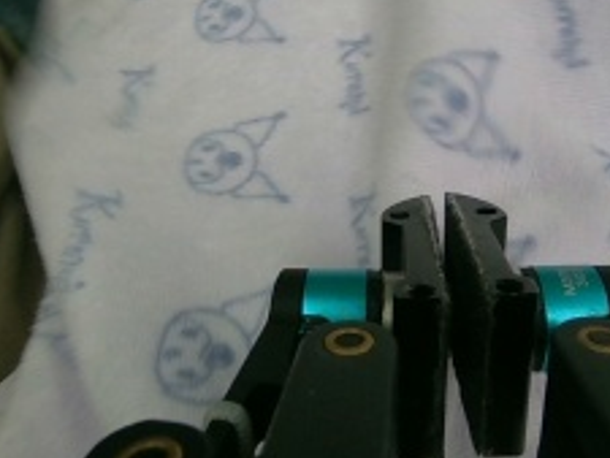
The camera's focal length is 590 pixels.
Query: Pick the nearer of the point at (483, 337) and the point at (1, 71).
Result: Looks like the point at (483, 337).
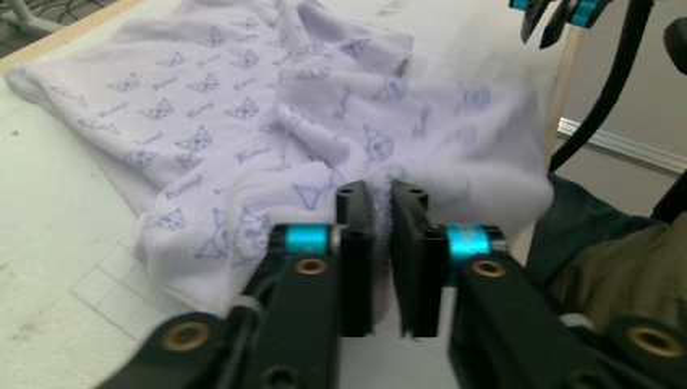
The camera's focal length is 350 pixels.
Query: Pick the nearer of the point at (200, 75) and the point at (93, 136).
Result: Looks like the point at (93, 136).
